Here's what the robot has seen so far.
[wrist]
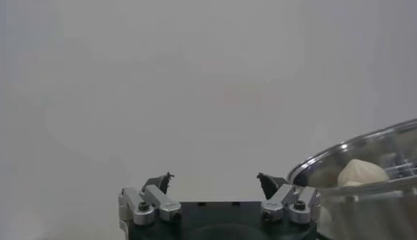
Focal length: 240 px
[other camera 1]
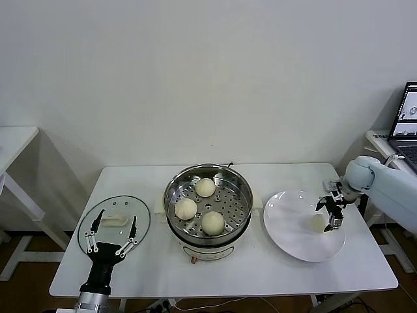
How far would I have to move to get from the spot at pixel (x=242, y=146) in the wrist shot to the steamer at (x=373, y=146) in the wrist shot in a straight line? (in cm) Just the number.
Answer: 30.2
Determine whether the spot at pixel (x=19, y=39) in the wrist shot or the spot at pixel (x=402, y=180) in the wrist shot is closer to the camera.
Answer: spot at pixel (x=402, y=180) in the wrist shot
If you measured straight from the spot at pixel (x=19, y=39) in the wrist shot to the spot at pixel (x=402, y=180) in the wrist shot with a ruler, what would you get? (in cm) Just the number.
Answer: 86.2
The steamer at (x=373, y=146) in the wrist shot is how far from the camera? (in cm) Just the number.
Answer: 43.7
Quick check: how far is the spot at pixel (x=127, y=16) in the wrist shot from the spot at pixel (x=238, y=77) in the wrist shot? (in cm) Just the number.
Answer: 35.2
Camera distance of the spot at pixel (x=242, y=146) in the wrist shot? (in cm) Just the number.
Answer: 65.1
